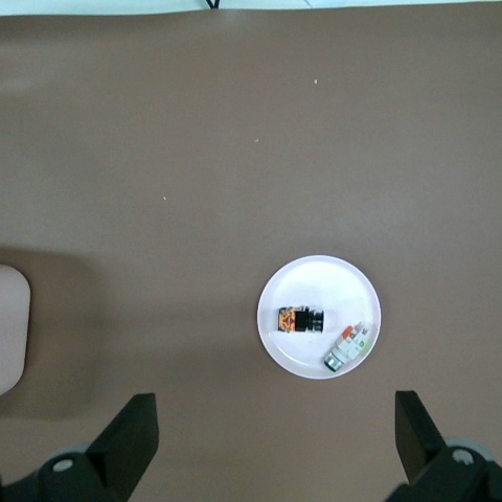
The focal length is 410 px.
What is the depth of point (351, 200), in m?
0.620
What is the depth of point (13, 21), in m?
0.622
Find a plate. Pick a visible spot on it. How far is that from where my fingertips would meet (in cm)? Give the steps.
Where the fingertips would meet: pixel (275, 400), depth ~ 16.4 cm
Plate: pixel (319, 282), depth ~ 61.6 cm
Ahead = object depth - fingertip depth = 61.6 - 16.4 = 45.2 cm
Right of the fingertips ~ 3.7 cm
Down from the fingertips ~ -1.4 cm
Distance = sqrt(ahead**2 + right**2 + down**2) = sqrt(45.2**2 + 3.7**2 + (-1.4)**2) = 45.4 cm
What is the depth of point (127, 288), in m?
0.619
